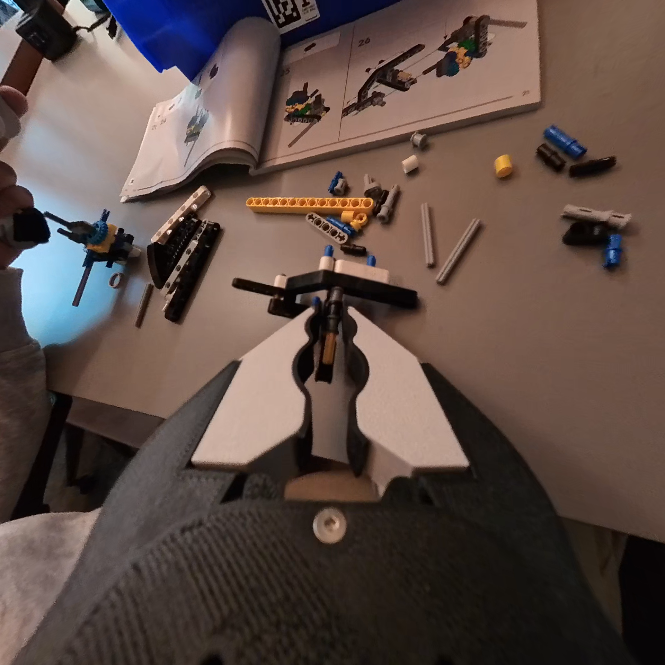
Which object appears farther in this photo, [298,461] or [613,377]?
[613,377]

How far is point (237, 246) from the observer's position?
21.9cm

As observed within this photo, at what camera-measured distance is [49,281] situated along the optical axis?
0.320 meters

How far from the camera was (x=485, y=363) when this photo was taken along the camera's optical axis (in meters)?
0.135

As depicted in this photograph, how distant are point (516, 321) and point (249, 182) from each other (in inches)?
8.70

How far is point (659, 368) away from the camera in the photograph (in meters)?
0.111

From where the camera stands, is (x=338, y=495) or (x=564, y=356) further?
(x=338, y=495)

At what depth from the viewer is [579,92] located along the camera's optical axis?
0.148 meters

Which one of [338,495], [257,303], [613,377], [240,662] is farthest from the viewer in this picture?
[257,303]

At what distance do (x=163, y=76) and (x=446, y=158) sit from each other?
0.377m

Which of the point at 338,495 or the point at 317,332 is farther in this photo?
the point at 338,495

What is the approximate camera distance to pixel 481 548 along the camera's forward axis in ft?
0.155

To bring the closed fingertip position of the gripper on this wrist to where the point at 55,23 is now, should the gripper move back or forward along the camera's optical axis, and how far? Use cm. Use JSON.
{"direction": "forward", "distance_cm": 31.8}

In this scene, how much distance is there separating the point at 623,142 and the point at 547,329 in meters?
0.099

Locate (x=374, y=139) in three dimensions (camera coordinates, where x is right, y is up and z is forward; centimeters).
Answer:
(2.9, 13.0, 18.8)

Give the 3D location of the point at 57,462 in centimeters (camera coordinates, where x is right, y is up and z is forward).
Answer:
(-126.9, -60.0, 128.7)

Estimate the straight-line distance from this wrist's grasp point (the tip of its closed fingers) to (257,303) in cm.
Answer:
6.9

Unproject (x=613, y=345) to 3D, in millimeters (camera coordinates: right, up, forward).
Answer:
(119, -5, 118)

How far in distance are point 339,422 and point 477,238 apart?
0.125 metres

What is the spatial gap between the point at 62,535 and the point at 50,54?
2.580ft

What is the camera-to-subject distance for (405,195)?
0.174 meters

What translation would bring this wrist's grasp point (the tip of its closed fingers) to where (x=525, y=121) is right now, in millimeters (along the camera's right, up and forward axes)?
(108, 104, 3)

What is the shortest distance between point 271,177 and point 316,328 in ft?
0.528

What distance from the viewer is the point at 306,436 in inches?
2.85

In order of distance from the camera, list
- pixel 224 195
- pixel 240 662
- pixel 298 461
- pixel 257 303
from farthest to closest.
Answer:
pixel 224 195, pixel 257 303, pixel 298 461, pixel 240 662

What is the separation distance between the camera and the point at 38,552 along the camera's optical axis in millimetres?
153

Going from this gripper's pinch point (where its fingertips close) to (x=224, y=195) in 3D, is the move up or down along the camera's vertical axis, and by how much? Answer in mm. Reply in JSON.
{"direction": "up", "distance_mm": 104}
